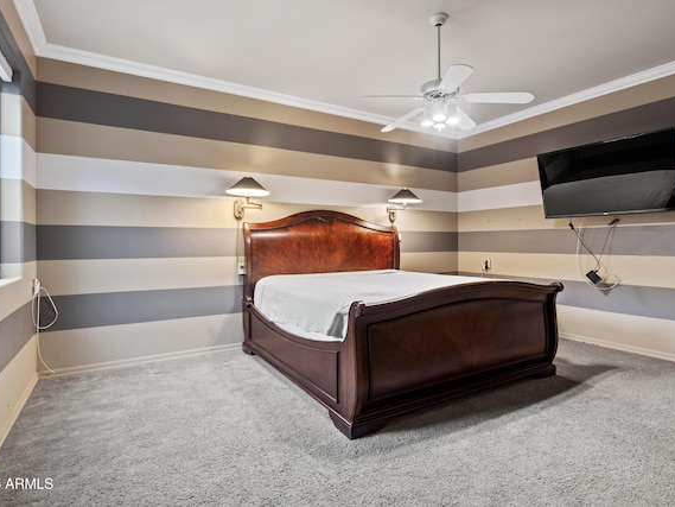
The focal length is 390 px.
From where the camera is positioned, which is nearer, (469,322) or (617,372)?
(469,322)

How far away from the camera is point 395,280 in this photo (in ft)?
10.9

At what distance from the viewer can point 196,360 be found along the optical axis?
3491 mm

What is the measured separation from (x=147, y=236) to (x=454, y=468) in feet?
9.72

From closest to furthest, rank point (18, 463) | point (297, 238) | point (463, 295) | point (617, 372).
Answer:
point (18, 463) < point (463, 295) < point (617, 372) < point (297, 238)

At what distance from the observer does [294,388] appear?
9.10 ft

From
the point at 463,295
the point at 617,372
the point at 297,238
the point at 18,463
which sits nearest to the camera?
the point at 18,463

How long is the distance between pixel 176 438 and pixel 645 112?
4.55 m

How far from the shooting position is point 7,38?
2.29m

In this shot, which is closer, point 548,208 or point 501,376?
point 501,376

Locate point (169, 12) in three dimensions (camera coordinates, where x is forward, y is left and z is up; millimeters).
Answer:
(2637, 1125, 1611)

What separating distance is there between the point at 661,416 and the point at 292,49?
3.55m

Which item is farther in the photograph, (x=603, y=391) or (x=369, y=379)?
(x=603, y=391)

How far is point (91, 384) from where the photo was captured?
2.92 metres

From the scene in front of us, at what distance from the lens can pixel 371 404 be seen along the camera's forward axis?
83.9 inches

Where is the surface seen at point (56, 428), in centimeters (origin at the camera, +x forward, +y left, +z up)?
(223, 158, -98)

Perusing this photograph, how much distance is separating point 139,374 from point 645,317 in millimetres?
4428

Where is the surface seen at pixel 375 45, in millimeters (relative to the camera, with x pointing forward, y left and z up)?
(3013, -297, 1610)

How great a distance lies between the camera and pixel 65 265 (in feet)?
10.3

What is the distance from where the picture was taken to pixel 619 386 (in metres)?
2.76

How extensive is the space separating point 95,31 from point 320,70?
1704mm

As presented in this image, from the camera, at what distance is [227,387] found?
9.31 ft

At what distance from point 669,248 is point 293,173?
3.55 m
